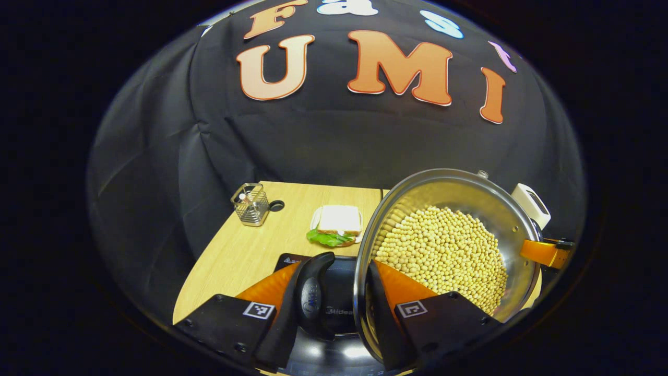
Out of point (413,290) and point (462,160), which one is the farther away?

point (462,160)

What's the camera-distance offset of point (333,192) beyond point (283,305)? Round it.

49 cm

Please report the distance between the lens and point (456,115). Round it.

41 cm

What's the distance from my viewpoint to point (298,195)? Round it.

55 cm

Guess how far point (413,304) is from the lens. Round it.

6 cm

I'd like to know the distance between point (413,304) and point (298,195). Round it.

51 cm

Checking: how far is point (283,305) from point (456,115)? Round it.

69 cm

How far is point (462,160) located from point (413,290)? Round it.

66 cm

